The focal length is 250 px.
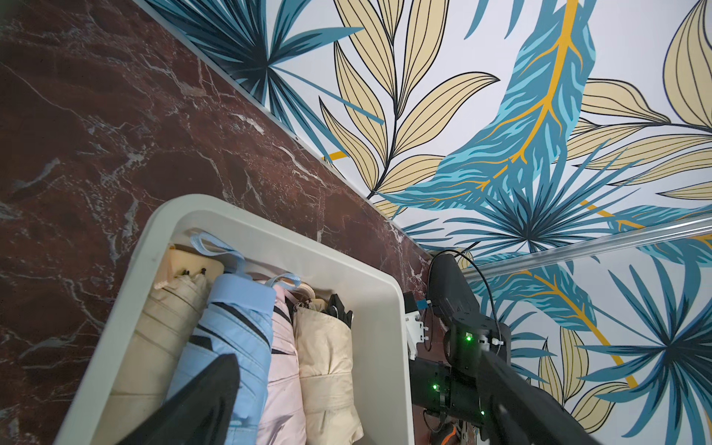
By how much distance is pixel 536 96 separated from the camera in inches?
17.13

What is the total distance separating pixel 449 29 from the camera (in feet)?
1.202

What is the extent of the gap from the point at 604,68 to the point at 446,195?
33.8cm

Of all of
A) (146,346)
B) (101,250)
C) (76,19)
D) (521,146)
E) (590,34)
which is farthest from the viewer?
(521,146)

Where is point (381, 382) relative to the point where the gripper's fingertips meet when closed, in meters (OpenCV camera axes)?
(0.033, 0.139, 0.219)

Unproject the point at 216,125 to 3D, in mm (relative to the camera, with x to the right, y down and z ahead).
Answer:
(-208, -134, 372)

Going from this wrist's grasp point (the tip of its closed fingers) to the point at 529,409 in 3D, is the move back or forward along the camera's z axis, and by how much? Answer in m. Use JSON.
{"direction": "back", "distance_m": 0.028}

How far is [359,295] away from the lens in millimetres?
357

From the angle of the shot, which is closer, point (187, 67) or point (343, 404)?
point (343, 404)

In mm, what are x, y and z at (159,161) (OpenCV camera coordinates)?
(-236, -68, 300)

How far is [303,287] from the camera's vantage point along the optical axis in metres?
0.319

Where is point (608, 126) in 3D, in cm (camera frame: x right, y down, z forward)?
(47.5, -16.8, 46.8)

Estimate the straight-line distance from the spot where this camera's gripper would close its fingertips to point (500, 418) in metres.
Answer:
0.050

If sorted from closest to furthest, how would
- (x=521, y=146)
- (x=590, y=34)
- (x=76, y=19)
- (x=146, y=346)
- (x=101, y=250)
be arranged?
(x=146, y=346)
(x=101, y=250)
(x=76, y=19)
(x=590, y=34)
(x=521, y=146)

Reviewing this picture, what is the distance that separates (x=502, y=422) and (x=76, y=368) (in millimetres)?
312

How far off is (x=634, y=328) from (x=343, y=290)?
77.6 centimetres

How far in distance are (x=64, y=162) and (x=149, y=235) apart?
0.186 metres

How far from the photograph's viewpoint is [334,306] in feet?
1.078

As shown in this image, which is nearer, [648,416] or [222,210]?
[222,210]

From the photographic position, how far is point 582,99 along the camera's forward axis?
43.5 centimetres

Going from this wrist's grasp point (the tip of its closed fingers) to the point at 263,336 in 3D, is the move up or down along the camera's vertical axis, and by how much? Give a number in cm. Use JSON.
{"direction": "down", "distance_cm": 3.7}

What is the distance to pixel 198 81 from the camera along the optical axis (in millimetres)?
373

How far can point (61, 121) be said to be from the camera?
24.5 centimetres

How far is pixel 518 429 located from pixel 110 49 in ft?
1.565

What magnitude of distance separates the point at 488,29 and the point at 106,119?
503mm

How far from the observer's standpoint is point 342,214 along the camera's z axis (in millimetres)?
540

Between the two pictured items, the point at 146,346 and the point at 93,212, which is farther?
the point at 93,212
